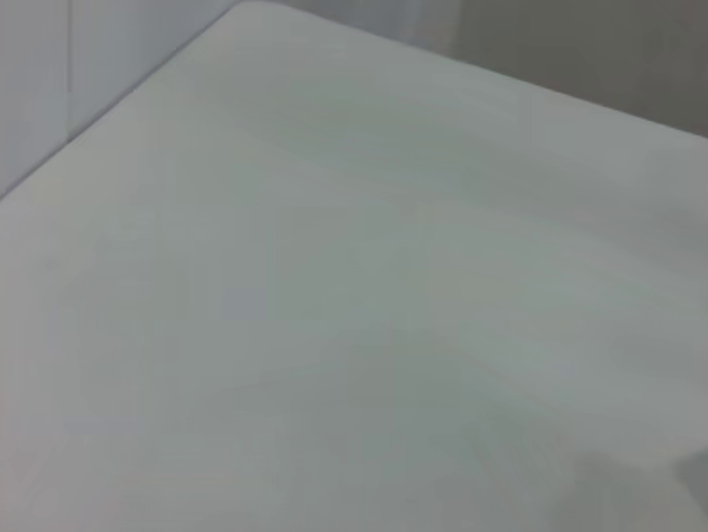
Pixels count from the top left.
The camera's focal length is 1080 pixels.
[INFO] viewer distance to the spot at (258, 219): 21.9 in
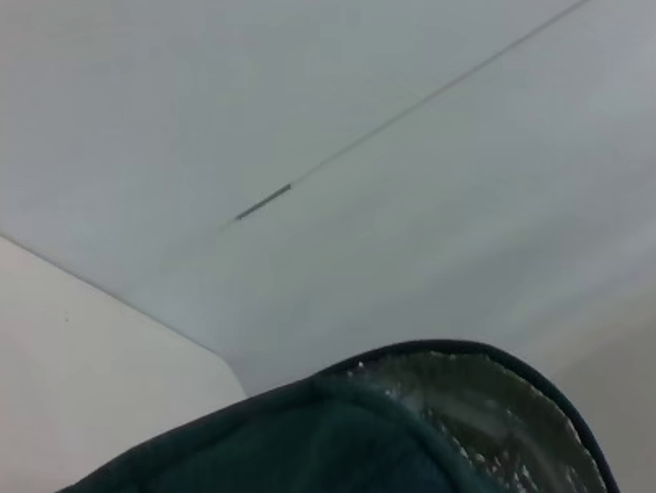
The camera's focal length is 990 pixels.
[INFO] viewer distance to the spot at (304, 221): 28.2 in
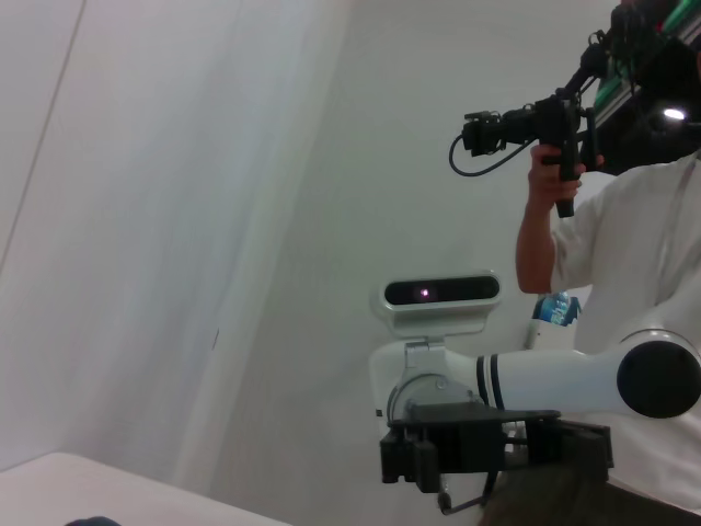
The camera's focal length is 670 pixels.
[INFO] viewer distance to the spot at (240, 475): 66.8 in
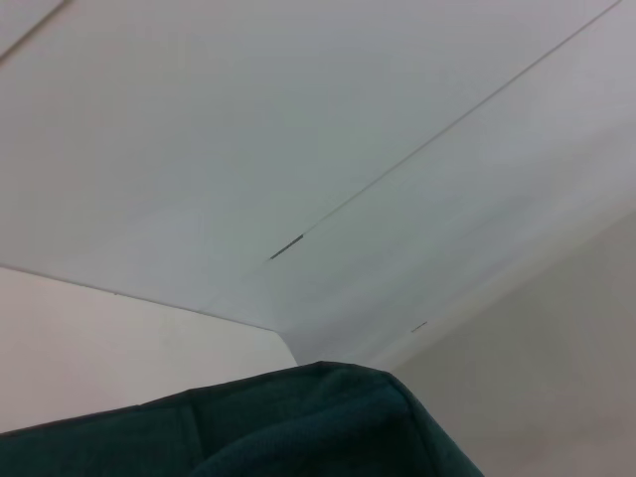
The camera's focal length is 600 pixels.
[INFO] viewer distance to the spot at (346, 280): 32.2 in
